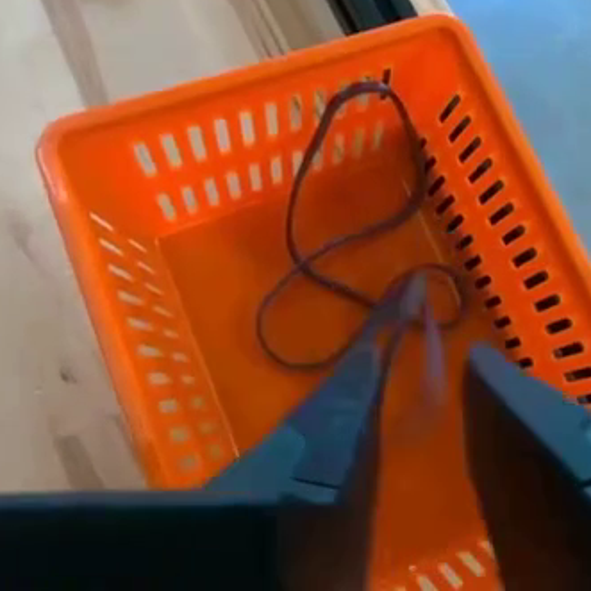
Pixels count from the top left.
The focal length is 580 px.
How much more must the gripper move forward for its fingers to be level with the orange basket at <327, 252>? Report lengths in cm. Roughly 8.4 centimeters ahead of the tips.
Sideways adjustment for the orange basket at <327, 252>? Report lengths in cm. Close to 2.6 centimeters left.
